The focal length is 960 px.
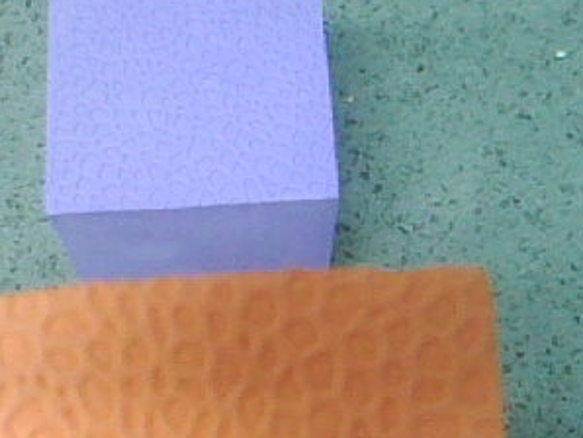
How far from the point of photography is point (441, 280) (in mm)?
91

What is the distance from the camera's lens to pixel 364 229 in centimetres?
25.4

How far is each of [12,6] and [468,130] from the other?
13.6cm

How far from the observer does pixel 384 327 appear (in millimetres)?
90

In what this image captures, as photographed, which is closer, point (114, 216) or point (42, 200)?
point (114, 216)

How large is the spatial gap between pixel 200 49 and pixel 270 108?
21 millimetres

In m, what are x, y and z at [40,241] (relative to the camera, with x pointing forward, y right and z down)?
(0.252, -0.067, 0.006)

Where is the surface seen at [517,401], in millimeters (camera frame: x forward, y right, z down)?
(236, 54, 44)

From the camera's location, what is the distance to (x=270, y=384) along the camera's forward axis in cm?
8.9

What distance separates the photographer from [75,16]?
0.693 ft

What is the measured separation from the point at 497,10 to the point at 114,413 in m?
0.222

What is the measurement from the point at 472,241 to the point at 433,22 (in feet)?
0.221

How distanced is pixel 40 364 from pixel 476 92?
0.670ft

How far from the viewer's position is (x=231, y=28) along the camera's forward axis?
21.1cm

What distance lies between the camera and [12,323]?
87 millimetres

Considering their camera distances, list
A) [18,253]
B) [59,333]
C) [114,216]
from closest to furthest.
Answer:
[59,333], [114,216], [18,253]

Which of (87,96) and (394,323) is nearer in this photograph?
(394,323)

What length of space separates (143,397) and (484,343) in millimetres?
32

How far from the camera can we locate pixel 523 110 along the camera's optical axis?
269mm

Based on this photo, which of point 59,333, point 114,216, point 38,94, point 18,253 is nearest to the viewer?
point 59,333

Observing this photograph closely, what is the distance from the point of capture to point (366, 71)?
0.274 m

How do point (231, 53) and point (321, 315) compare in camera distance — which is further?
point (231, 53)

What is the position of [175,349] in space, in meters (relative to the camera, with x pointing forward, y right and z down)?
(0.088, -0.011, 0.012)
